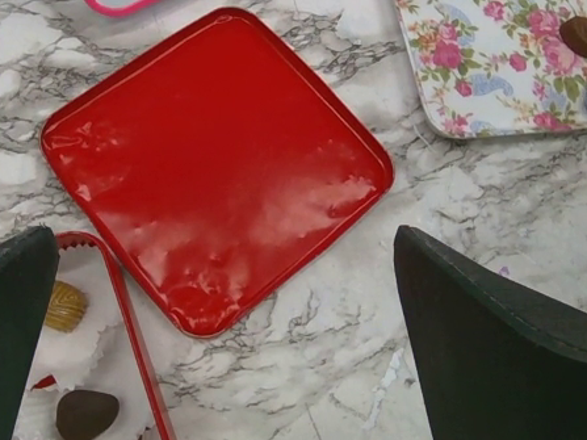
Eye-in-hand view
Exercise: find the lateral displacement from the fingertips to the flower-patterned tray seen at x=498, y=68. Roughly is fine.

Close to 20 cm to the right.

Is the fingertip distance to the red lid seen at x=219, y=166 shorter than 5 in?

no

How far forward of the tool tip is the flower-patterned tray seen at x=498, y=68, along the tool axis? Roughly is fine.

Still 26 cm.

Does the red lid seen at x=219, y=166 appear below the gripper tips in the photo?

No.

